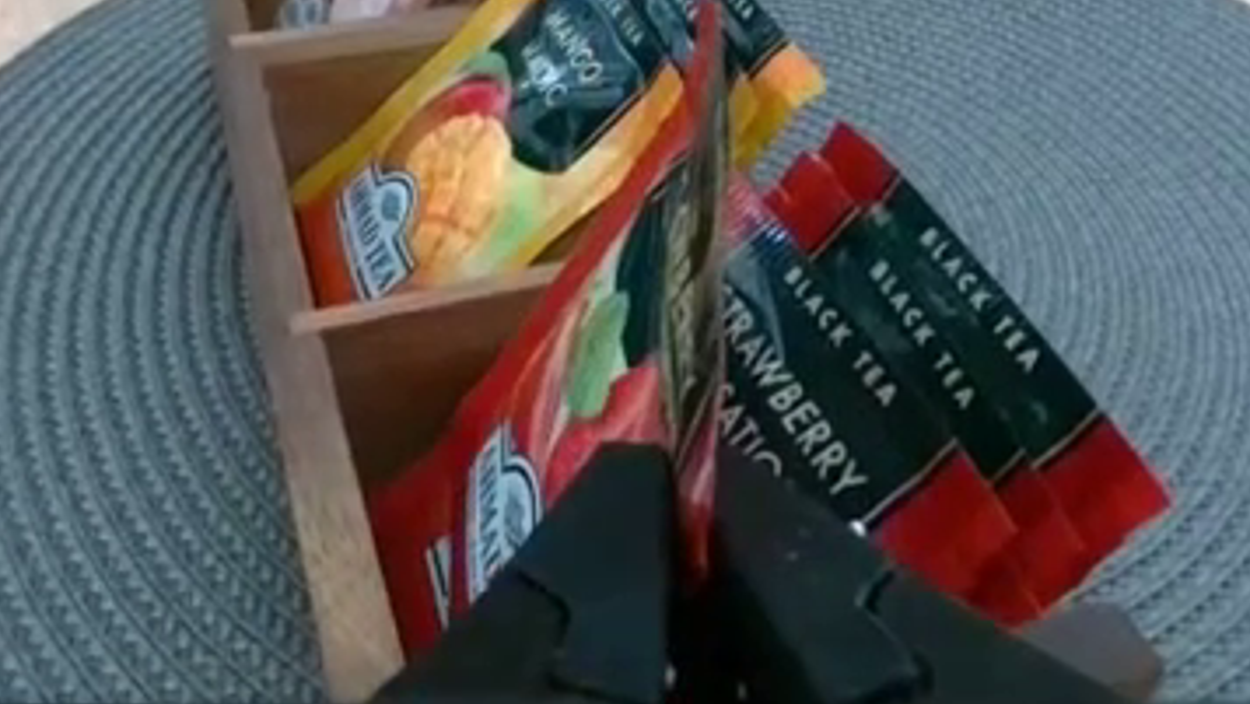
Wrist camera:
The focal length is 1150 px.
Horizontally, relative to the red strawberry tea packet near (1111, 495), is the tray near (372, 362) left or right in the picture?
left
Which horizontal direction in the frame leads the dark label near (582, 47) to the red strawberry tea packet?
right
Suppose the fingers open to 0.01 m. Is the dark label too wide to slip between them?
Yes
